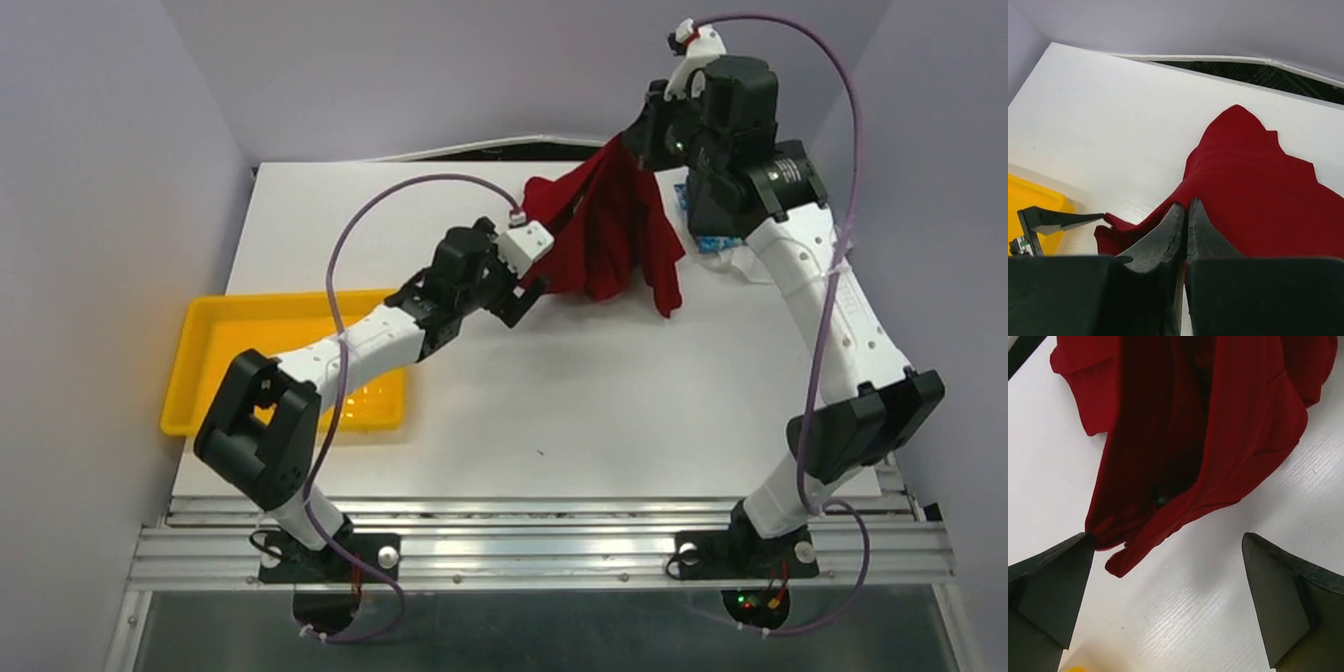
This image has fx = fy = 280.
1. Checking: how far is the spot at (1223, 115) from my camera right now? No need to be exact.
about 0.58 metres
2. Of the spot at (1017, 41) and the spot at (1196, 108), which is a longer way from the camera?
the spot at (1017, 41)
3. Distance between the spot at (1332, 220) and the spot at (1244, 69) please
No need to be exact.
about 0.38 metres
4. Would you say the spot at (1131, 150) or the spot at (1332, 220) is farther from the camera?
the spot at (1131, 150)
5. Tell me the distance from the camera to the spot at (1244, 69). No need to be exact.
about 0.63 metres
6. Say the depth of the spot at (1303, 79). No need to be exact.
about 0.58 metres
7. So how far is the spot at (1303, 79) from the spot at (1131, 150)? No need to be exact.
about 0.40 metres
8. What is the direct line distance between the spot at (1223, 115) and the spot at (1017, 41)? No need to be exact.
about 0.58 metres
